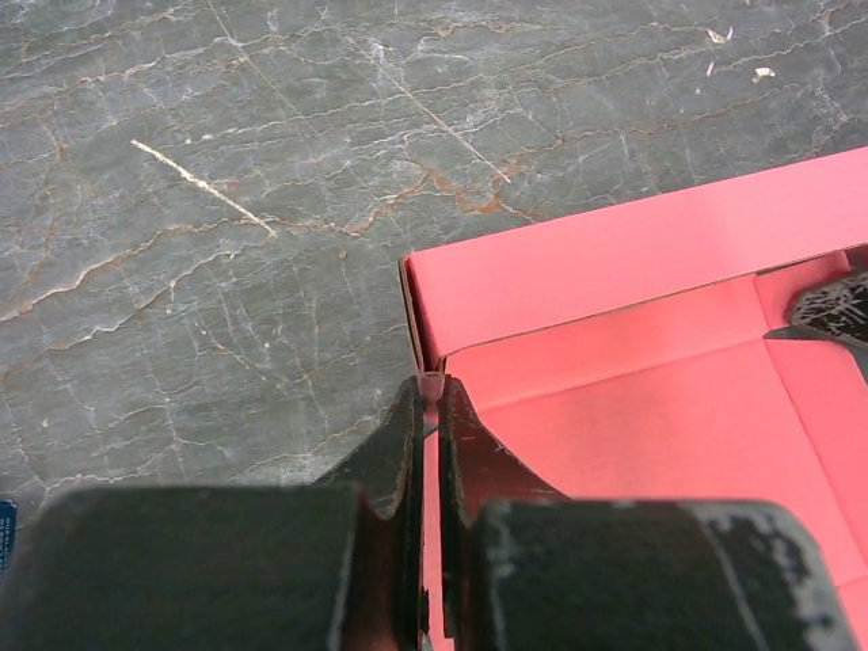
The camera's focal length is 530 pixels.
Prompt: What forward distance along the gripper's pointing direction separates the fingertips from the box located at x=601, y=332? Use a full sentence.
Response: Along the gripper's pointing direction, the box located at x=601, y=332 lies ahead of the fingertips by 1.3 in.

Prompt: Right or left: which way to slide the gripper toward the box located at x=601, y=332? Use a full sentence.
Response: Aligning the TCP with the box located at x=601, y=332 requires a shift to the right.

